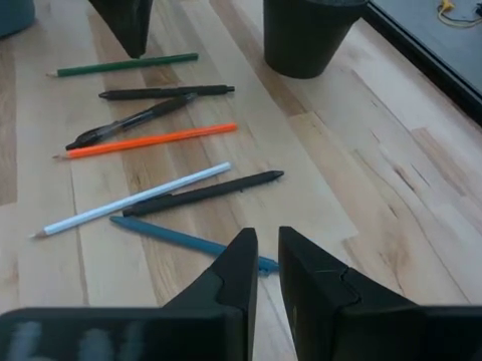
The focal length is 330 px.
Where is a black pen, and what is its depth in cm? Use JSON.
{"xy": [151, 206], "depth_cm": 27.0}
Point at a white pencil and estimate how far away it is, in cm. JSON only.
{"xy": [169, 187], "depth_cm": 28.5}
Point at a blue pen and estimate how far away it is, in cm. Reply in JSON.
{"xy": [131, 224], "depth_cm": 25.8}
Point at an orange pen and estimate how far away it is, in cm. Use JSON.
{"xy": [158, 139], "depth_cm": 31.6}
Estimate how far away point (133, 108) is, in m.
0.343
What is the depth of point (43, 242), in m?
0.248
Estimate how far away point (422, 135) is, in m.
0.366
